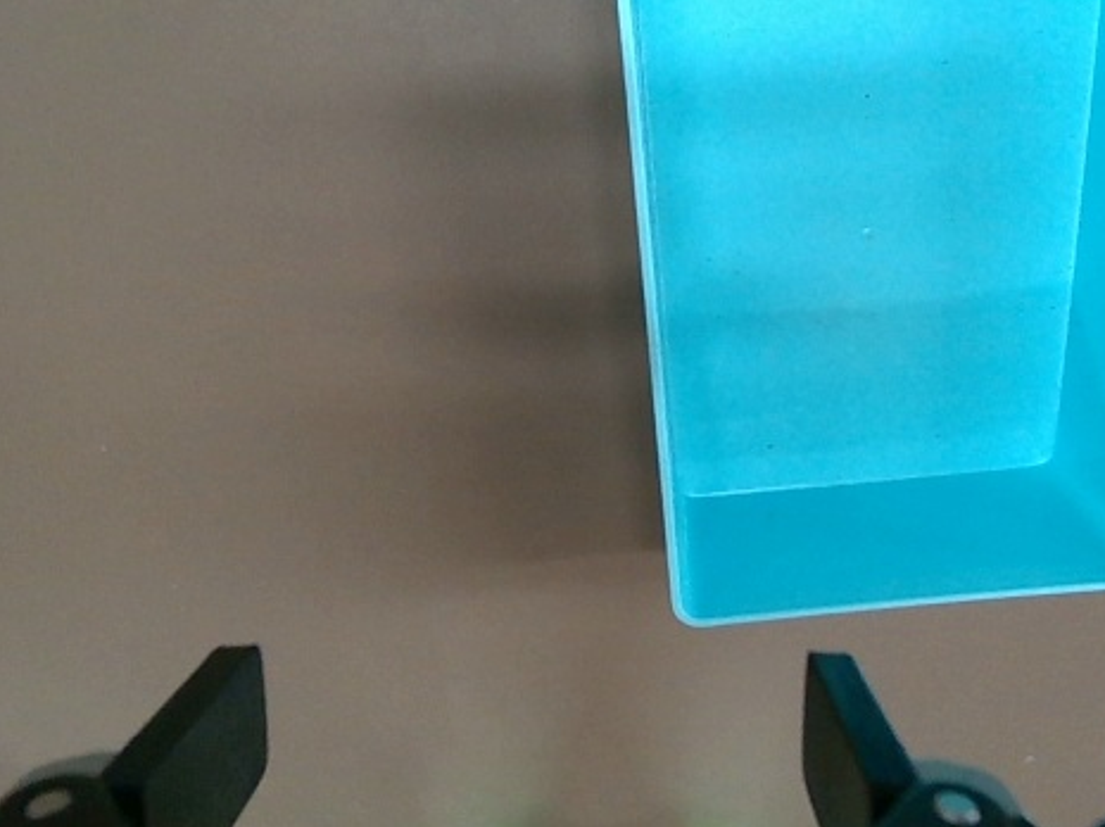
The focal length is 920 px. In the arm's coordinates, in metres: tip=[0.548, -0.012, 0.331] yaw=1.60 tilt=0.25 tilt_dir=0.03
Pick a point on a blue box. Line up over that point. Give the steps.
Blue box: pixel (939, 112)
Going straight down, the gripper lands at: (575, 225)
Error right in the picture ≈ 0.181 m
Error up in the picture ≈ 0.056 m
Picture right, in the arm's axes = (cos(yaw), sin(yaw)) = (cos(1.60), sin(1.60)) = (-0.029, 1.000)
Picture up, in the arm's axes = (-sin(yaw), cos(yaw)) = (-1.000, -0.029)
Move = error right * picture right + error up * picture up = 0.181 * (-0.029, 1.000) + 0.056 * (-1.000, -0.029) = (-0.061, 0.179) m
Target = tip + move = (0.548, -0.012) + (-0.061, 0.179) = (0.487, 0.167) m
Distance to move = sqrt((-0.061)^2 + 0.179^2) = 0.189 m
Lined up before the move (within 0.02 m)? 0.189 >= 0.02, so no
